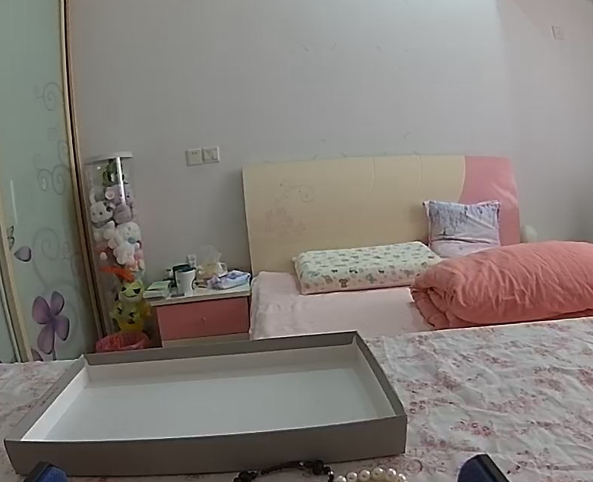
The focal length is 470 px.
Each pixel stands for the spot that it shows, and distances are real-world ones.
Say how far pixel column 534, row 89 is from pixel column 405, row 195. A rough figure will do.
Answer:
About 4ft.
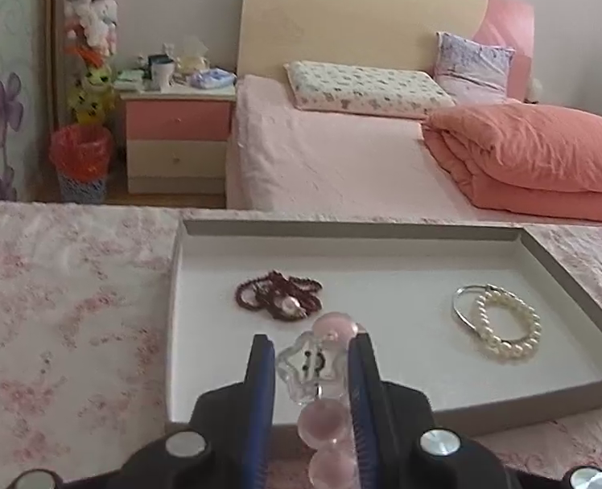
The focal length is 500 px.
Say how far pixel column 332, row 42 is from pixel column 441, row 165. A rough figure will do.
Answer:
About 3ft.
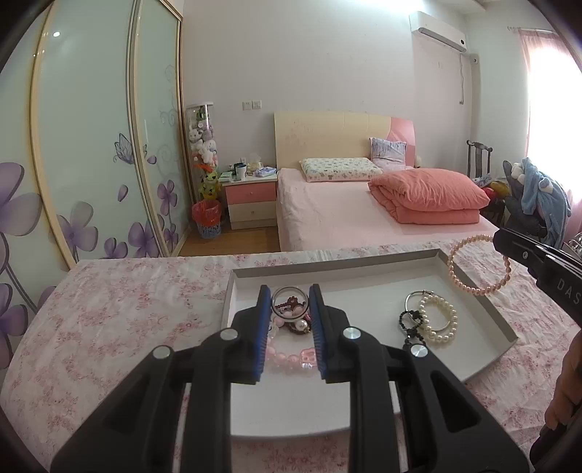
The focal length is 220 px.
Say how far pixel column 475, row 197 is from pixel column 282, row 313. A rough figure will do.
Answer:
About 5ft.
